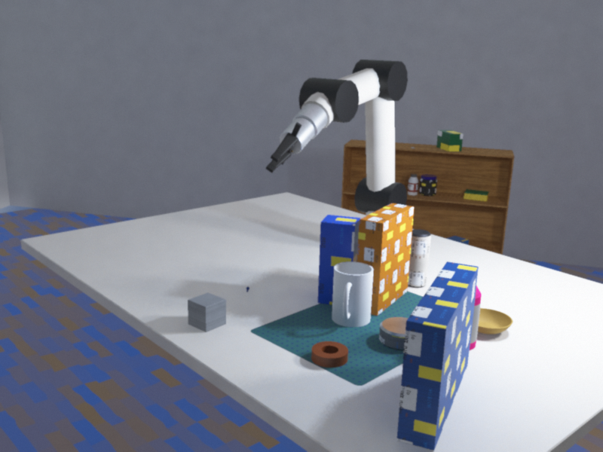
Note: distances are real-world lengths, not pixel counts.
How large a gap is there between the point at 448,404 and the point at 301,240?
0.94 metres

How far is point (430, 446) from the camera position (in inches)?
36.60

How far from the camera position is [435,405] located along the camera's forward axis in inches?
35.83

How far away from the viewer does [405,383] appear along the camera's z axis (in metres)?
0.92

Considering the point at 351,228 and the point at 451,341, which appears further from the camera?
the point at 351,228

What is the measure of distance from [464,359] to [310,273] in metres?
0.57

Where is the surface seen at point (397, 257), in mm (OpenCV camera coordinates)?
(213, 69, 1423)

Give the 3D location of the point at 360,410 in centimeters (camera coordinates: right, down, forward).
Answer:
(9.5, 29.6, 102.4)

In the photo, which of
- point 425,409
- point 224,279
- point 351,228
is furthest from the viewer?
point 224,279

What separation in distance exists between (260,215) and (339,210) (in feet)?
0.92

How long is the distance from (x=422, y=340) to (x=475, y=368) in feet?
1.08

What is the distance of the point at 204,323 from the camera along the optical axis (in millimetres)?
1277

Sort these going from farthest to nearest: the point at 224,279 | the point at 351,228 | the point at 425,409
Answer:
the point at 224,279 → the point at 351,228 → the point at 425,409

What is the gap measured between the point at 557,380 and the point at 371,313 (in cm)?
40.0

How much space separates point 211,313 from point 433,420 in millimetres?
527

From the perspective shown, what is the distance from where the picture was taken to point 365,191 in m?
1.70

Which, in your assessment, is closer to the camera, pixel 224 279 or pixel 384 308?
pixel 384 308

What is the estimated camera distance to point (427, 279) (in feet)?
5.25

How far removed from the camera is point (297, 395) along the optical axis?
3.493ft

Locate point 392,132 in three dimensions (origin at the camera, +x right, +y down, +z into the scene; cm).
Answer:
(23.2, -23.8, 163.6)

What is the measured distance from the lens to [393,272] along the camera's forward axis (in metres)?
1.41

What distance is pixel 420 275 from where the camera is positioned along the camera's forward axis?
1.53 meters
